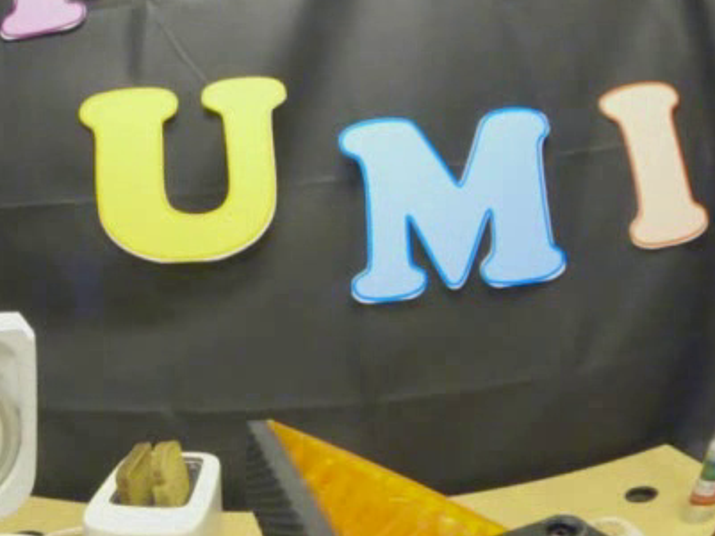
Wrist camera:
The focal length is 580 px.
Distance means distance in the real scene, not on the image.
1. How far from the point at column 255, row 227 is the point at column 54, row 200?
36cm or so.
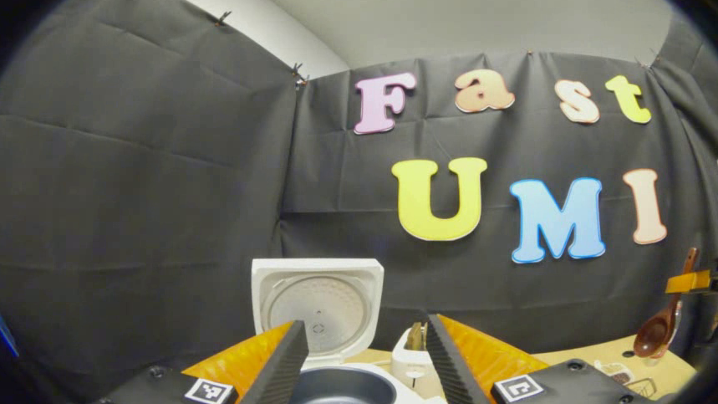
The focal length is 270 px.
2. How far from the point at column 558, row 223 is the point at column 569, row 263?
16cm or so.
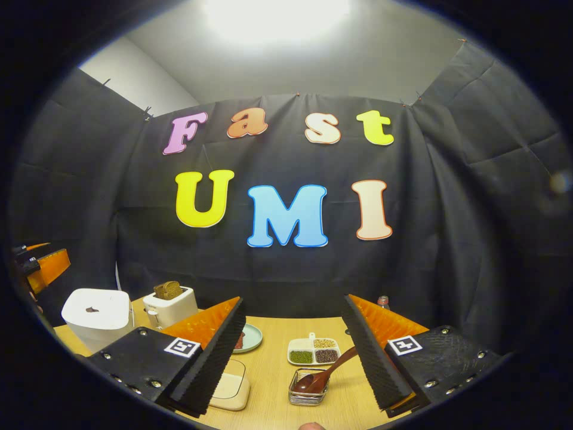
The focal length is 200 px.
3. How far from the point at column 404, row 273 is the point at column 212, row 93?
323cm or so.
